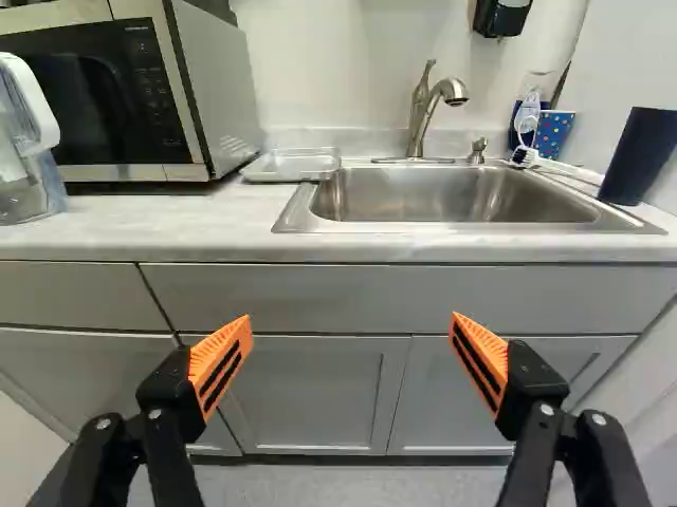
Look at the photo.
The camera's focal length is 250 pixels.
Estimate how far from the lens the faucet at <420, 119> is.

approximately 69.6cm

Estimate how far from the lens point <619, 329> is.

approximately 44.9cm

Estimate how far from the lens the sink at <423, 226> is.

approximately 40.8cm

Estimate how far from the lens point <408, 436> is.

approximately 64.3cm

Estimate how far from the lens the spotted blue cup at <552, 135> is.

approximately 68.2cm

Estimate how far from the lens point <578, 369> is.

approximately 50.2cm

